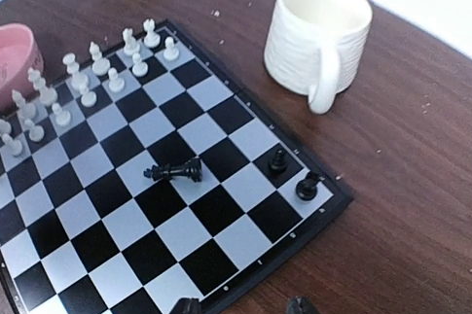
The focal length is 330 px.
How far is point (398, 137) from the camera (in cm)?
30.8
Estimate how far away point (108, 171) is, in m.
0.261
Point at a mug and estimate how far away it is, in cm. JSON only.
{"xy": [321, 18], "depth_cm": 32.5}
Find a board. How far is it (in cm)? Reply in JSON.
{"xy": [98, 246], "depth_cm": 22.8}
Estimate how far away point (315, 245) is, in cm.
25.1
